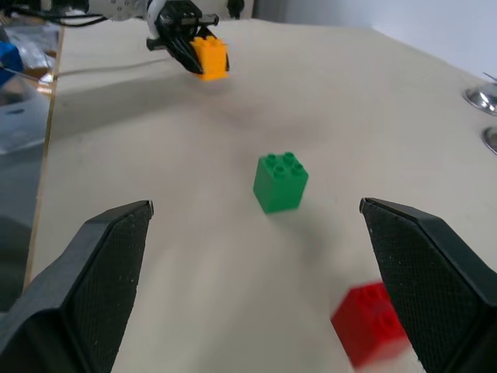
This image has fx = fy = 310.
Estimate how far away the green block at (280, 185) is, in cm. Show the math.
Actual span ≈ 4.6 cm
Opposite edges: (278, 155), (283, 209)
Span in pixels = √((283 − 278)² + (209 − 155)²) = 54 px
Distance from the camera = focal length × actual span / span in pixels = 310 × 4.6 / 54 = 26.4 cm
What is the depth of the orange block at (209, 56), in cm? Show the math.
Actual span ≈ 5.3 cm
Opposite edges: (207, 36), (213, 79)
Span in pixels = √((213 − 207)² + (79 − 36)²) = 43 px
Distance from the camera = focal length × actual span / span in pixels = 310 × 5.3 / 43 = 38.2 cm
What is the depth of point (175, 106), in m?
0.374
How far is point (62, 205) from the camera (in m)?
0.240
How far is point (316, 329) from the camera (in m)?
0.186
